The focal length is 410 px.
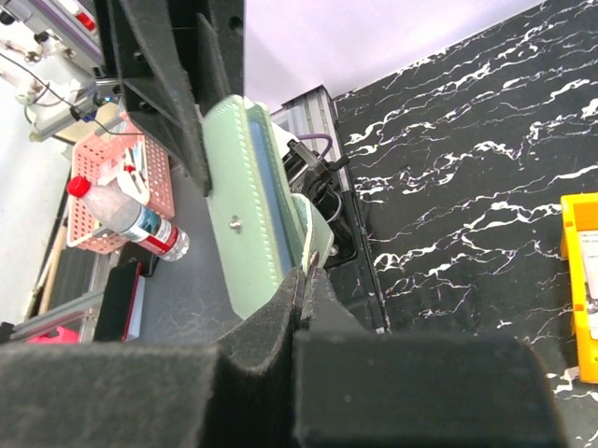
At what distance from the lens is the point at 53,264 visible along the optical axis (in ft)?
8.254

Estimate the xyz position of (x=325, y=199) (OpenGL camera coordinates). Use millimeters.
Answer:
(40, 36, -598)

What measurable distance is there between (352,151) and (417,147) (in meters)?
0.115

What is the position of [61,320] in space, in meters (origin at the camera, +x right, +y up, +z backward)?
(-0.476, -0.194, -0.841)

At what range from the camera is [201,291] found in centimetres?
71.2

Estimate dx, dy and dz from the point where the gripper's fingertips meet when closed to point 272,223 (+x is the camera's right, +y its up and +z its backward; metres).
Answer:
(-0.014, 0.019, -0.020)

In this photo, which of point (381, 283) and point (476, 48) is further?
point (476, 48)

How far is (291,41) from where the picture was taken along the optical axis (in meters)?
0.747

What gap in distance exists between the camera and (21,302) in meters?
2.295

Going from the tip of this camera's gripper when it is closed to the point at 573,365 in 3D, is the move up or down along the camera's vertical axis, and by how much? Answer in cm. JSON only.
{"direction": "down", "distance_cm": 12.7}

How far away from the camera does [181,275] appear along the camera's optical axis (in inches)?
29.80

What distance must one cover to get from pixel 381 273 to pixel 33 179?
275.7 cm

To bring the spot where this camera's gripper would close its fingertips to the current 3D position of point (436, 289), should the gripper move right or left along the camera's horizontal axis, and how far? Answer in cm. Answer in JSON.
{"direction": "right", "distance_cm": 17.3}

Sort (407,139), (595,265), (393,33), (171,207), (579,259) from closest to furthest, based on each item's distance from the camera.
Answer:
1. (579,259)
2. (595,265)
3. (407,139)
4. (393,33)
5. (171,207)

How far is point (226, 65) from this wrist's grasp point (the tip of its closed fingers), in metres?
0.121

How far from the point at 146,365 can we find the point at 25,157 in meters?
3.140

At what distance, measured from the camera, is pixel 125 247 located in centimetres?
85.3

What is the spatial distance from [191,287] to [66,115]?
0.863 meters

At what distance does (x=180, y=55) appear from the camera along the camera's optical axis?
22.3cm

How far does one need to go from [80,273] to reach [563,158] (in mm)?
2455

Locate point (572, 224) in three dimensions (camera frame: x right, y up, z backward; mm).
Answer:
(277, 0, -390)

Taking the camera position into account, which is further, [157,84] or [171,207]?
[171,207]

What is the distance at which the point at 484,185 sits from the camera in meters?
0.547

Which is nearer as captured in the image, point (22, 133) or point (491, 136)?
point (491, 136)

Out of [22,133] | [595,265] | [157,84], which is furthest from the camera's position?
[22,133]

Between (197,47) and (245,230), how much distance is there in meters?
0.109

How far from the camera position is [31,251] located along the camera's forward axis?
2.462 m
